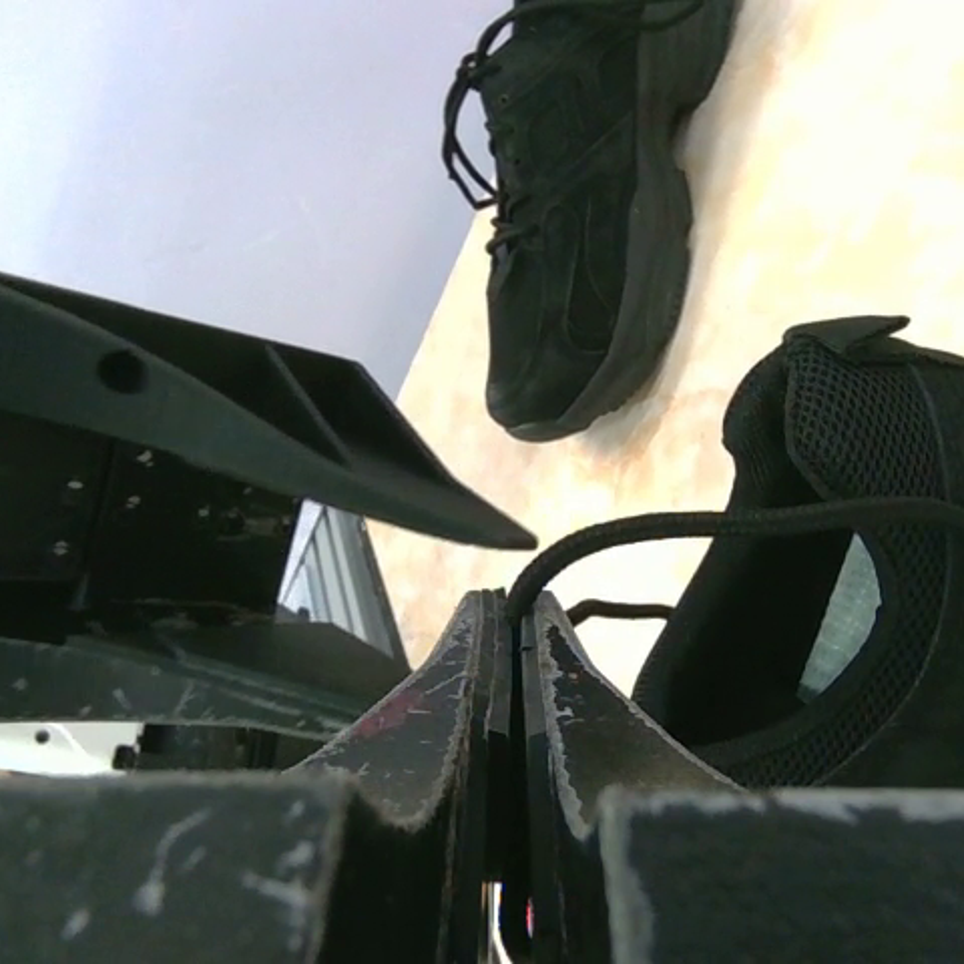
(1) Tell me whether the shoe located at (599, 71) sits left of the fingers. (Y/N)
Solution: N
